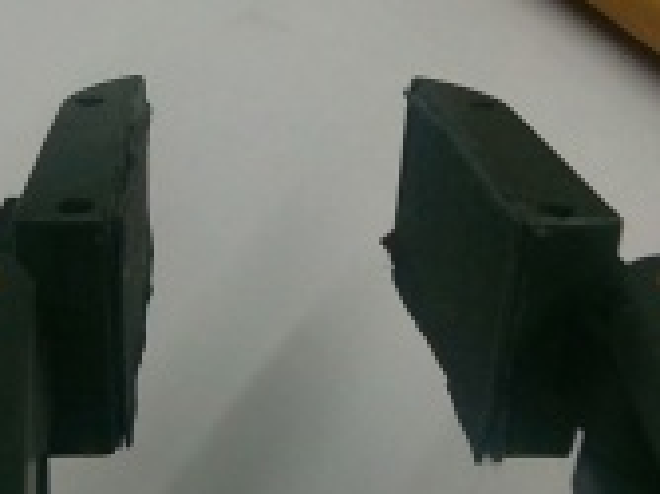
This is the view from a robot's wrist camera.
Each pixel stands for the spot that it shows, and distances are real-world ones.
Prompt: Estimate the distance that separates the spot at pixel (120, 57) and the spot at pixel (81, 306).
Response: 11.1cm

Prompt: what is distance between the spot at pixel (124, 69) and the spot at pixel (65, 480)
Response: 8.8cm

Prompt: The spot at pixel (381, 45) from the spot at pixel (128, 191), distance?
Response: 11.7cm

